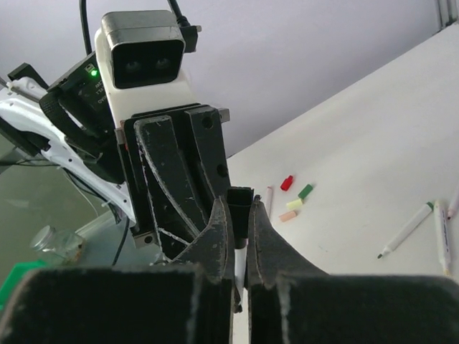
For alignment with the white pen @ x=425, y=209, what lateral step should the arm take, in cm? 26.3 centimeters to the right
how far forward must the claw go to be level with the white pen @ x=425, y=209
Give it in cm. approx. 15.6 centimeters
